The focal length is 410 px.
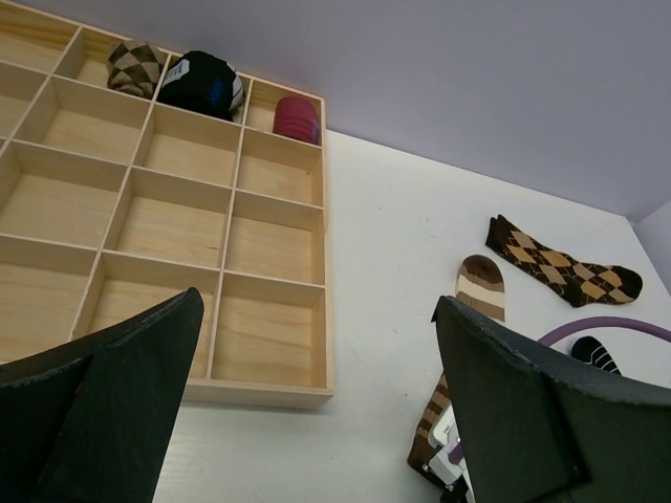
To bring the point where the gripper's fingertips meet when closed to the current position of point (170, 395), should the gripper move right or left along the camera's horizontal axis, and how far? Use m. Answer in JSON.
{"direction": "left", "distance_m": 0.043}

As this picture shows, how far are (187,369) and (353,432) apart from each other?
1.046 feet

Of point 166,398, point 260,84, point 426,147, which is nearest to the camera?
point 166,398

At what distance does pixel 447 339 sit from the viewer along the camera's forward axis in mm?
136

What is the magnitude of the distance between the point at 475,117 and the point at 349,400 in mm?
486

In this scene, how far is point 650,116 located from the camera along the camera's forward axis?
0.66 m

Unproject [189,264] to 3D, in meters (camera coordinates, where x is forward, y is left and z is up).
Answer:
(0.400, 0.141, -0.010)

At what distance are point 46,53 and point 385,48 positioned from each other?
17.55 inches

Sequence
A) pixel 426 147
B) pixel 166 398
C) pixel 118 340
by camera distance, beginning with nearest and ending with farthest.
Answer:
pixel 118 340, pixel 166 398, pixel 426 147

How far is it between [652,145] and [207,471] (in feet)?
2.78

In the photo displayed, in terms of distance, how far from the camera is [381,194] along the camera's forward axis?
0.62 meters

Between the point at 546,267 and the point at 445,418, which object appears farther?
the point at 546,267

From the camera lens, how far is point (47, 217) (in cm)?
41.4

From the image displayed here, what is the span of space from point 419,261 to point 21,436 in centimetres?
53.9

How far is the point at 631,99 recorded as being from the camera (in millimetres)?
632

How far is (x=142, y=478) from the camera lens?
0.10 m

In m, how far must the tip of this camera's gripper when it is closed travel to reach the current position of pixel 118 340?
0.07

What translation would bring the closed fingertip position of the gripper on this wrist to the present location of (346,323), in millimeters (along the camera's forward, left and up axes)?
(330, -21, -63)

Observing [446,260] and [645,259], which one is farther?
[645,259]

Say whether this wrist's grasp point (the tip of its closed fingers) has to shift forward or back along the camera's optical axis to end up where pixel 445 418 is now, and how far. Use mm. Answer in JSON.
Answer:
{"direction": "forward", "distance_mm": 144}

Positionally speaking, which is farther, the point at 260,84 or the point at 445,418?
the point at 260,84

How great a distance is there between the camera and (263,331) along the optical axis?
43.4 centimetres

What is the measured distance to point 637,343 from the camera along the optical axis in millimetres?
651

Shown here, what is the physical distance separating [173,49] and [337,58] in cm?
22.6

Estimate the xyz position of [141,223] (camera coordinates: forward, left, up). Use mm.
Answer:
(448, 212, 33)

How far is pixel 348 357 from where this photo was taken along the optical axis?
0.46 m

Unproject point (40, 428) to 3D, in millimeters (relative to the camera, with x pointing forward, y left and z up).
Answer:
(69, 50, -29)
